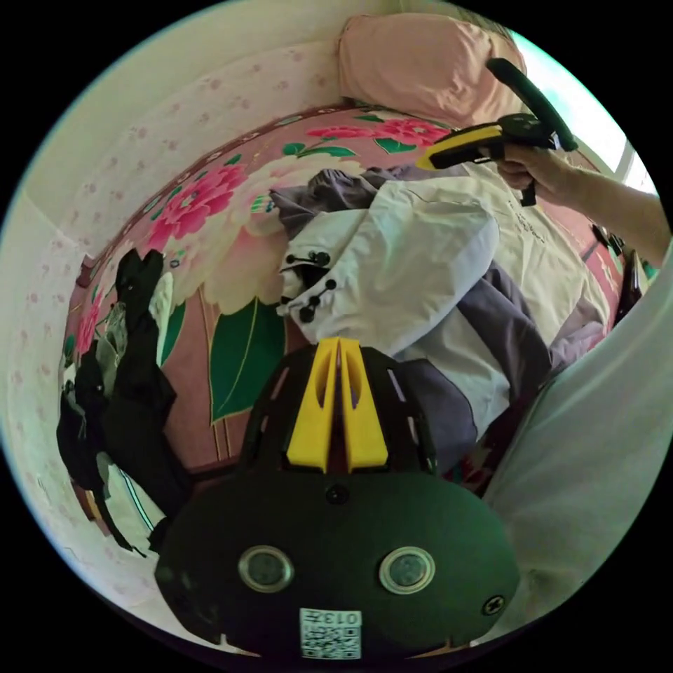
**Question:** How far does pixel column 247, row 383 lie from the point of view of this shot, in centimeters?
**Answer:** 31

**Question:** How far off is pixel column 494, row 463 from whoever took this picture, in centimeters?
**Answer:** 22

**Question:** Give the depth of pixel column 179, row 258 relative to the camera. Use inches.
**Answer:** 19

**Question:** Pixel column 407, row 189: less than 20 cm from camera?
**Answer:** no

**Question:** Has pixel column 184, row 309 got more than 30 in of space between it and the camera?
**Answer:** no

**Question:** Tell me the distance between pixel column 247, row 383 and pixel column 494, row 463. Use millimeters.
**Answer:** 426

